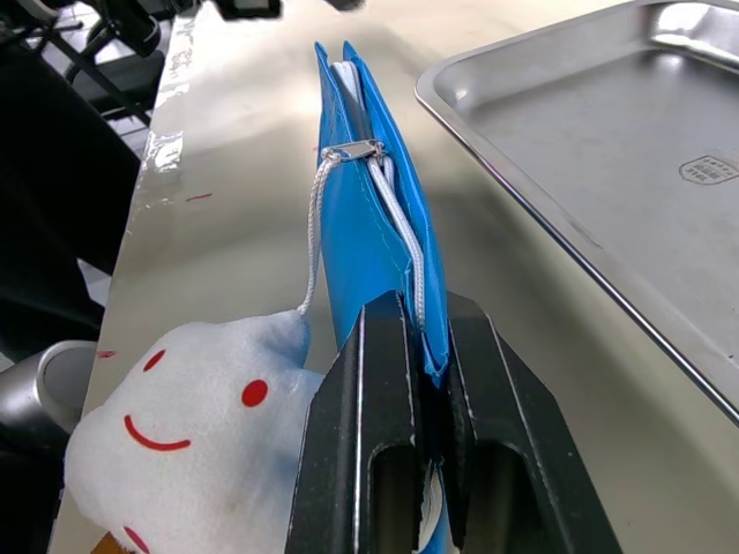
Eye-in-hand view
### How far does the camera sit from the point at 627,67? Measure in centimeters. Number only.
28.5

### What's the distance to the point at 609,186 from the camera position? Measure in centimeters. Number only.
20.4

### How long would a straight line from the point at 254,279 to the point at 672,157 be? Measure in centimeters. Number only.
20.8

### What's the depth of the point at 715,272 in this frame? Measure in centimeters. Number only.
16.1

